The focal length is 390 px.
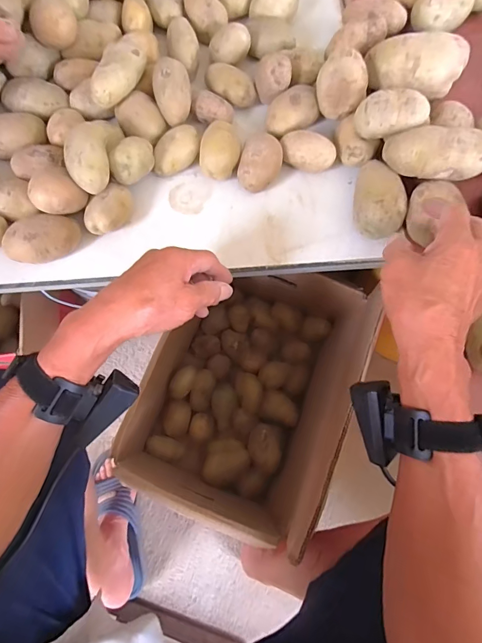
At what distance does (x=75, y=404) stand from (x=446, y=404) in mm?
282

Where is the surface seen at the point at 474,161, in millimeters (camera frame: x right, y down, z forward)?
(252, -175, 436)

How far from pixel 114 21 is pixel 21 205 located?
306 millimetres

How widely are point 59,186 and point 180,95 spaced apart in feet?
0.627

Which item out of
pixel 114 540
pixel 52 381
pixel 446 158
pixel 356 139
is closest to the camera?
pixel 52 381

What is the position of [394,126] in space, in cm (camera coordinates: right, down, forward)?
(17.3, -22.3, 44.7)

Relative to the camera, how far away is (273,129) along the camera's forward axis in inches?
19.44

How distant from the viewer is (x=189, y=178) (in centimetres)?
49.7

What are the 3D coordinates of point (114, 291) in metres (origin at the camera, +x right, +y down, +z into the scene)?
(-0.105, -0.025, 0.313)

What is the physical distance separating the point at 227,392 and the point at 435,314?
511 millimetres

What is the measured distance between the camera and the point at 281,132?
49.0cm

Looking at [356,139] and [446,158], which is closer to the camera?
[446,158]

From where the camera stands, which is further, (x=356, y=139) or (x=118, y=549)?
(x=118, y=549)

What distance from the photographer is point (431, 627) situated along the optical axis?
0.269 m

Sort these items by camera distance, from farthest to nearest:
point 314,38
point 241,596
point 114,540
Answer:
point 241,596, point 114,540, point 314,38

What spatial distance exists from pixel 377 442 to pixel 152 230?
34.9 centimetres

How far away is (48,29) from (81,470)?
539mm

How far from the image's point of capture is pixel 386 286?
1.107 feet

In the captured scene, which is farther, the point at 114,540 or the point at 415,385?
the point at 114,540

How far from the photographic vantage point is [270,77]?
19.02 inches

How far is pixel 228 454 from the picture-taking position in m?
0.733

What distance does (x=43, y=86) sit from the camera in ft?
1.563

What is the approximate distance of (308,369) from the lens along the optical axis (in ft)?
2.614
